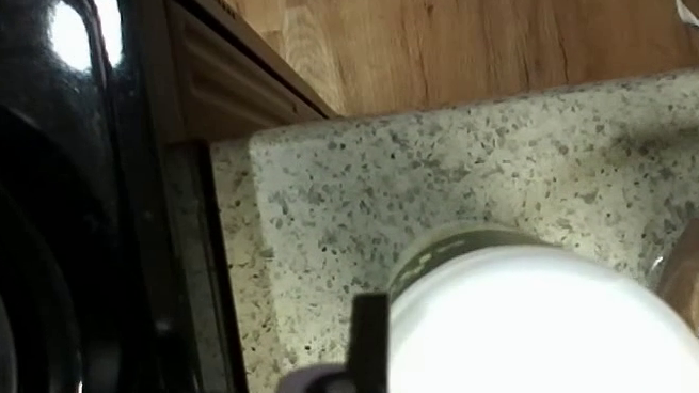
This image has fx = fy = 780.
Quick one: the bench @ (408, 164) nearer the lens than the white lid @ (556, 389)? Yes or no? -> No
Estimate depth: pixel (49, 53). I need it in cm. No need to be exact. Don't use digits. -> Thirty-four centimetres
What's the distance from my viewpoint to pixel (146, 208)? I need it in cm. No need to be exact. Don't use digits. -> Thirty-three centimetres
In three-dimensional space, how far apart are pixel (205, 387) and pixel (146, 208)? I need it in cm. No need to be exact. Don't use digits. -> Eight centimetres
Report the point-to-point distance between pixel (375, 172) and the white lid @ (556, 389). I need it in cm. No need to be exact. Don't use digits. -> Twenty-two centimetres
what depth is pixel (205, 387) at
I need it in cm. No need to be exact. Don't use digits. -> Thirty-three centimetres
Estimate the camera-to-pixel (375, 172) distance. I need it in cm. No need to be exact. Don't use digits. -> Thirty-eight centimetres
